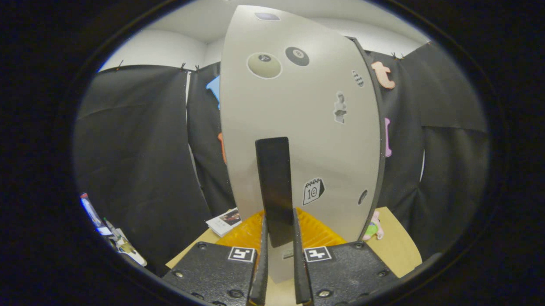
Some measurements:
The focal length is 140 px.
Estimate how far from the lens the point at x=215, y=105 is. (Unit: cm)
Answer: 88.1
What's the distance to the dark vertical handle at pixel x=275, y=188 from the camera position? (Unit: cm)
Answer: 12.6
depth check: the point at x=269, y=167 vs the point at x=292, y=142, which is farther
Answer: point at x=292, y=142
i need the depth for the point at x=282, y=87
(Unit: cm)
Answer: 14.1
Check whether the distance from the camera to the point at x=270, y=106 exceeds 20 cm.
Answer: no
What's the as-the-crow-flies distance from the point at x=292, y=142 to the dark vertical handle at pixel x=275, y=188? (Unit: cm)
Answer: 6.0
